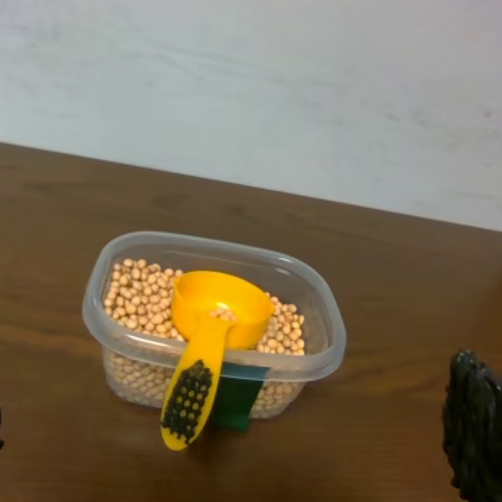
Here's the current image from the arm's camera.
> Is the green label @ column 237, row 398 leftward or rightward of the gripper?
right
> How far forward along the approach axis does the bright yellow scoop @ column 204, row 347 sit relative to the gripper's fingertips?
0.12 metres
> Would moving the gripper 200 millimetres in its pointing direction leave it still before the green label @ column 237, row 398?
no
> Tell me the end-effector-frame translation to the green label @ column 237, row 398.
right 0.02 metres, down 0.12 metres, forward 0.14 metres
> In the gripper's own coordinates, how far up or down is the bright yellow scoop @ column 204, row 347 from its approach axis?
down 0.07 metres
